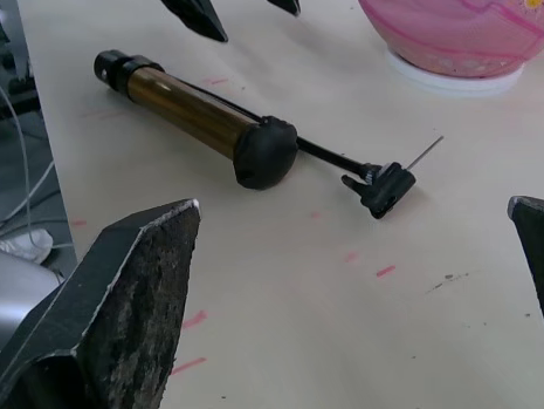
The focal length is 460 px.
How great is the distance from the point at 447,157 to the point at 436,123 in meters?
0.041

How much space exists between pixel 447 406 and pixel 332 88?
0.248 meters

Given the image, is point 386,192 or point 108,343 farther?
point 386,192

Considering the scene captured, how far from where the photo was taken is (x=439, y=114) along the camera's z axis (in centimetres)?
32.2

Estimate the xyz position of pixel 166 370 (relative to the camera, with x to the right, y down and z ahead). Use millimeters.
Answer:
(-18, 29, 82)

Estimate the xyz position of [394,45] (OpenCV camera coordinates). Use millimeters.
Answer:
(94, -122, 341)

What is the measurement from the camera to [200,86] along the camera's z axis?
1.191 feet

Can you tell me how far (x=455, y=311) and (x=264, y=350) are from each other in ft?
0.283

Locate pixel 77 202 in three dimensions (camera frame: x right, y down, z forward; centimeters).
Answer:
(-11.1, -0.2, 27.2)

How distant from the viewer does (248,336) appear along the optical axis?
200 mm

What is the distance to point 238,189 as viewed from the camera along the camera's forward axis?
271 mm

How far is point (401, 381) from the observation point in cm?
18.0

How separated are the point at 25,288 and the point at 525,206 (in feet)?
1.326

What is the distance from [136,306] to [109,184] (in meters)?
0.225

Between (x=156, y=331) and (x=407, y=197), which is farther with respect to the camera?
(x=407, y=197)

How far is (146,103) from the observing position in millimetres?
323

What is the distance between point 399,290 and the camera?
0.697 ft

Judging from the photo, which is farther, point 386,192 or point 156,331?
point 386,192

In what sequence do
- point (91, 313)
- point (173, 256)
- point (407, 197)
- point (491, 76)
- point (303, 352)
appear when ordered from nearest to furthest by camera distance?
point (91, 313) < point (173, 256) < point (303, 352) < point (407, 197) < point (491, 76)

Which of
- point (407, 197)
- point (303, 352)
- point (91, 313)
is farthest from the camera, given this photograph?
point (407, 197)

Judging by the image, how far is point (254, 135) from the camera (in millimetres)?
257

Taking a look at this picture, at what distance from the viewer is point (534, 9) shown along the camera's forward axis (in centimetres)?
26.7

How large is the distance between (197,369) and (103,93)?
0.819 ft
